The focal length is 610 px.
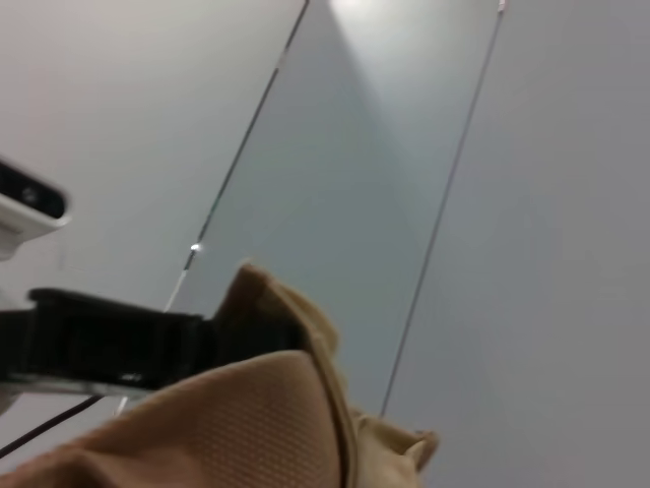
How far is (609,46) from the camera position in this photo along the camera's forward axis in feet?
2.131

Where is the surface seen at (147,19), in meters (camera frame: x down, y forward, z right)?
(-0.319, 0.877, -0.260)

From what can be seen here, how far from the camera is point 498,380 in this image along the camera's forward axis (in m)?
0.549

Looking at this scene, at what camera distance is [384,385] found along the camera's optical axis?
619mm

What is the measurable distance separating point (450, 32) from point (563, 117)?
24.3 centimetres

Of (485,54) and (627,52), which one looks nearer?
(627,52)

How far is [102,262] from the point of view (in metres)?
0.847

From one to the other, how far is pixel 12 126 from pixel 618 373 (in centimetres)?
70.1

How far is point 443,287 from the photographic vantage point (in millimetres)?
634

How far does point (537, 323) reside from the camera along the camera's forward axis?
553mm

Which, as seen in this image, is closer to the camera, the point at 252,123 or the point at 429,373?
the point at 429,373

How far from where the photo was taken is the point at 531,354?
542 millimetres

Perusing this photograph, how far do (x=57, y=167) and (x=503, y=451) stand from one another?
625mm

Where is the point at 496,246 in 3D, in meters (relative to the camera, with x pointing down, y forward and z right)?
(0.001, 0.620, 0.165)

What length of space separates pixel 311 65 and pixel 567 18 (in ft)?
1.375

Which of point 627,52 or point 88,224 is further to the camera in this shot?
point 88,224

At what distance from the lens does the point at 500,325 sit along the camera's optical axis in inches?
22.58
